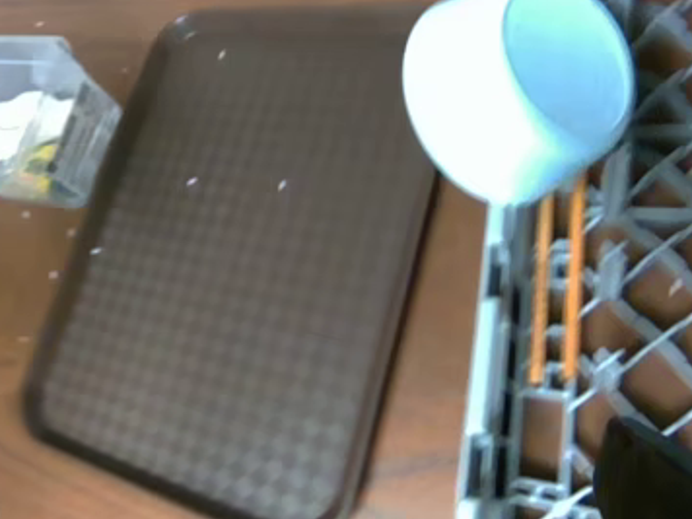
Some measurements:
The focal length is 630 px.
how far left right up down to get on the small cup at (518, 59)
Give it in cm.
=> 10.7 cm to the right; 2.9 cm up
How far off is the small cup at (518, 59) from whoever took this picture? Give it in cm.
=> 28.1 cm
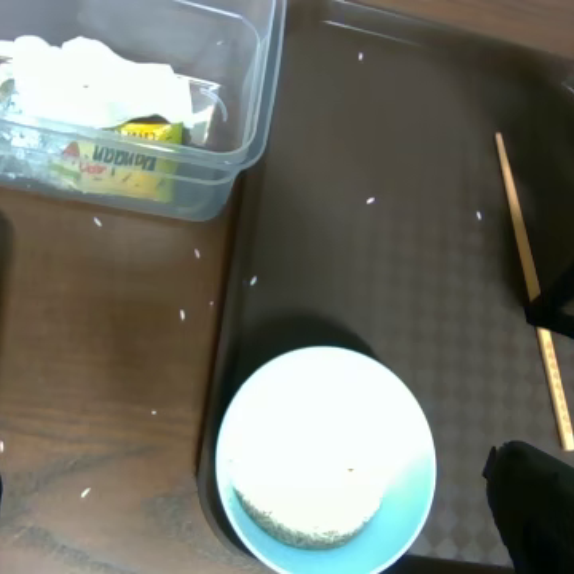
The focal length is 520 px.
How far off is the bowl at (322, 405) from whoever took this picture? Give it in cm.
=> 30.6 cm
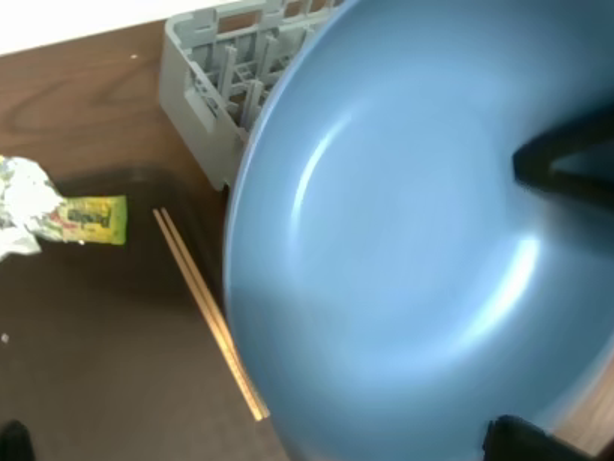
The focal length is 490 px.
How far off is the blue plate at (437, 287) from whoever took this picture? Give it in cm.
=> 23.7 cm
